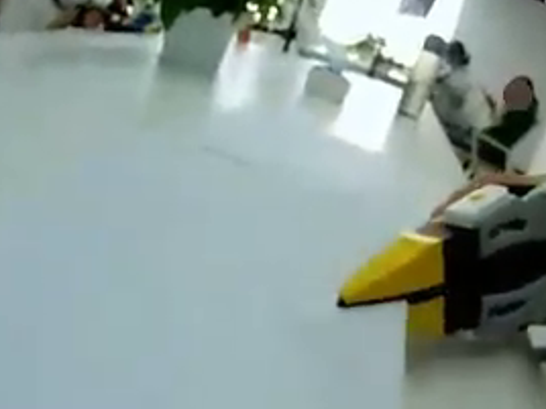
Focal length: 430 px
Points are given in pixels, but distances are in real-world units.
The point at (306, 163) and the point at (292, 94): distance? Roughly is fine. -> Approx. 445 mm
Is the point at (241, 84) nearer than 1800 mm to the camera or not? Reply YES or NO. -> YES
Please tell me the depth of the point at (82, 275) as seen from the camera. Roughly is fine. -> Approx. 181 mm
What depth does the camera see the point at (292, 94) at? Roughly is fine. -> Approx. 855 mm
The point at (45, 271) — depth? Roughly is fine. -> Approx. 177 mm
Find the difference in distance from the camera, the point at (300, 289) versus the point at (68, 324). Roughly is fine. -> Approx. 51 mm
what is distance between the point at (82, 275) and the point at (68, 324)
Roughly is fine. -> Approx. 32 mm
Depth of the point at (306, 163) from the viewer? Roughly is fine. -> Approx. 449 mm
